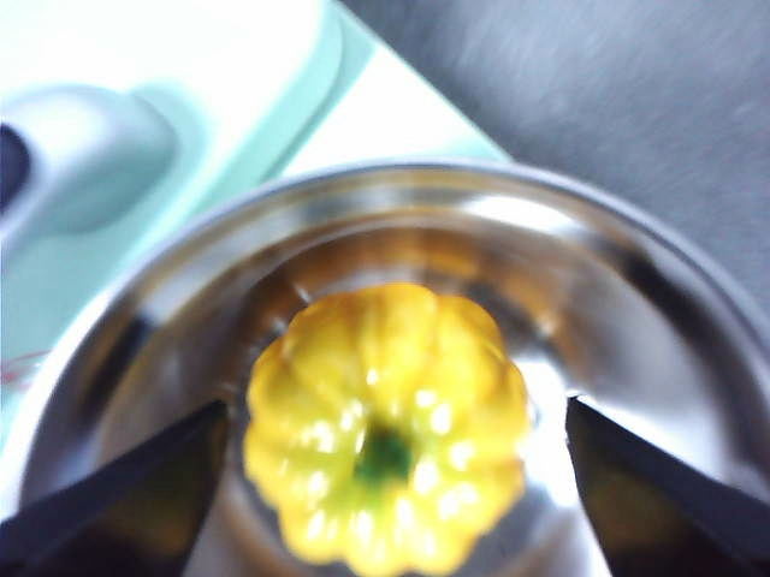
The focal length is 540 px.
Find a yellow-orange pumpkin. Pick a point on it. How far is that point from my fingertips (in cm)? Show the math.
Where the fingertips would meet: pixel (398, 416), depth ≈ 12.3 cm
Yellow-orange pumpkin: pixel (385, 421), depth ≈ 13.0 cm
Ahead = object depth − fingertip depth = 13.0 − 12.3 = 0.7 cm
Right of the fingertips ≈ -0.3 cm
Down from the fingertips ≈ 0.3 cm
Straight-line distance = √(ahead² + right² + down²) = √(0.7² + (-0.3)² + 0.3²) = 0.8 cm
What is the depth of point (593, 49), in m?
0.232
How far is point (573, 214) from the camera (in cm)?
10.2
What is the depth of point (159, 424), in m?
0.122
